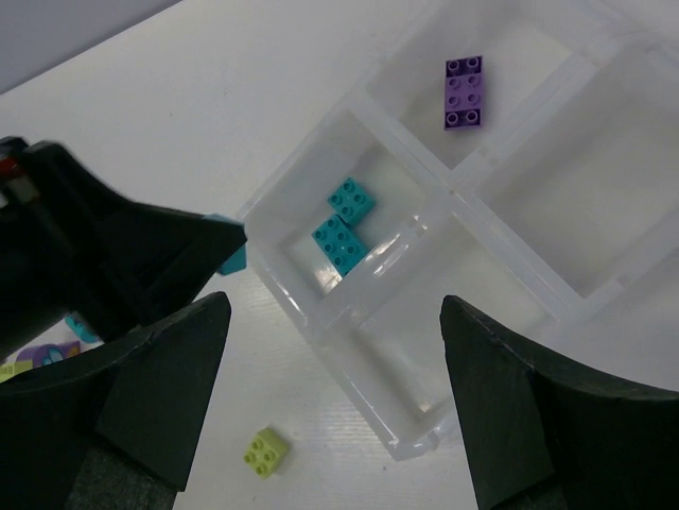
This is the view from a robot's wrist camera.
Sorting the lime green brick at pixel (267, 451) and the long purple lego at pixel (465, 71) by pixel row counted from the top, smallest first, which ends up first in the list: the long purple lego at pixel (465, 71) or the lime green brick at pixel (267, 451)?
The long purple lego.
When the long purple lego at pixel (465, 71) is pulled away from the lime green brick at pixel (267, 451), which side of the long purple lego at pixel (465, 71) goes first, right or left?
Right.
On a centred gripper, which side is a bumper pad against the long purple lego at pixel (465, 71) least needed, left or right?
Left.
